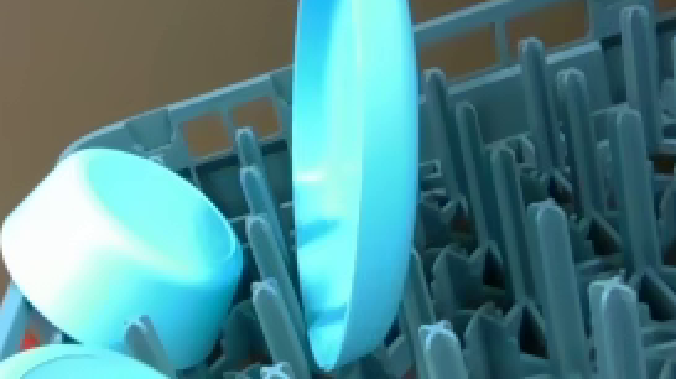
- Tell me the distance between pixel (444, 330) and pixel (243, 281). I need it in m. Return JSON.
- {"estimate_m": 0.156}
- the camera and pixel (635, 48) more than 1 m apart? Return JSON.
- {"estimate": false}
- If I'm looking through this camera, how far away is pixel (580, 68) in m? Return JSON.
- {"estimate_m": 0.501}
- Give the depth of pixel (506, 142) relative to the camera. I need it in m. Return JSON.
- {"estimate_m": 0.509}
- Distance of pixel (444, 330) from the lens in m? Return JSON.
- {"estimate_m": 0.261}
